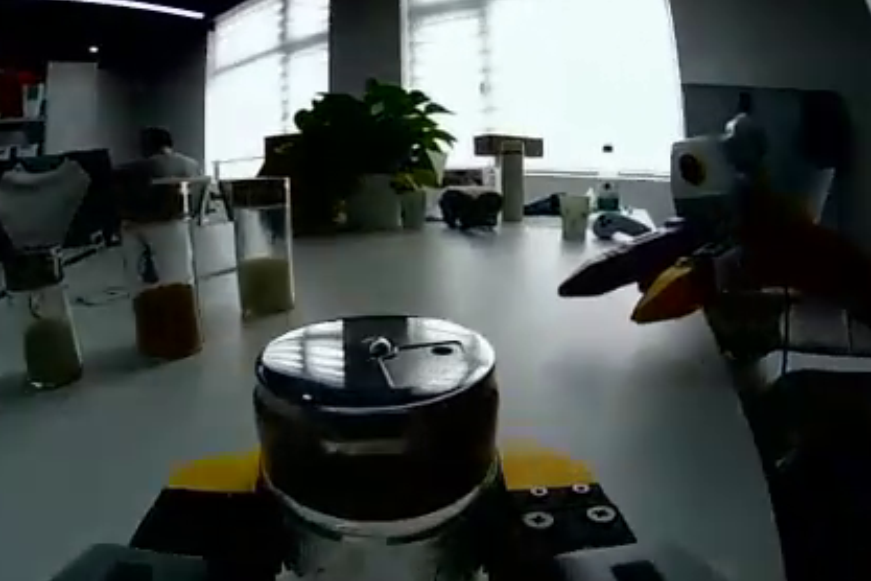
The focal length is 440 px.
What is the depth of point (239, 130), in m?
3.780
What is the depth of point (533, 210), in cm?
137.3
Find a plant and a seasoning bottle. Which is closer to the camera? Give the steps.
Plant: pixel (385, 132), depth ~ 97.6 cm
Seasoning bottle: pixel (260, 201), depth ~ 37.1 cm
Depths: 37.1 < 97.6
Closer to the camera: seasoning bottle
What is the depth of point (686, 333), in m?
0.298
